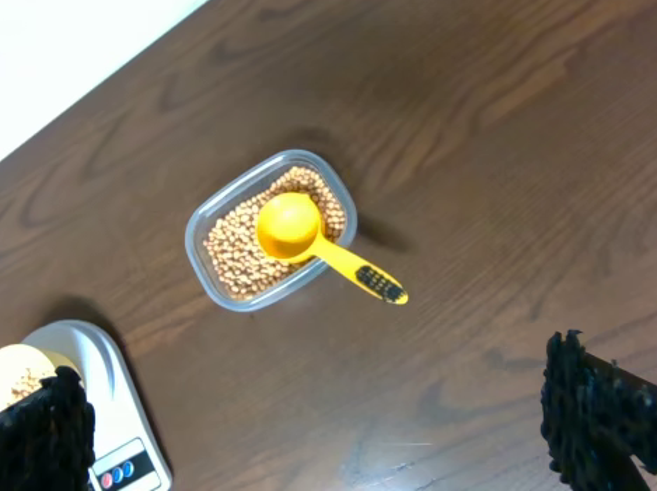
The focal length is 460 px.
The yellow scoop — how far ahead of the fingertips along the approach axis? Roughly is fine.

Around 32cm to go.

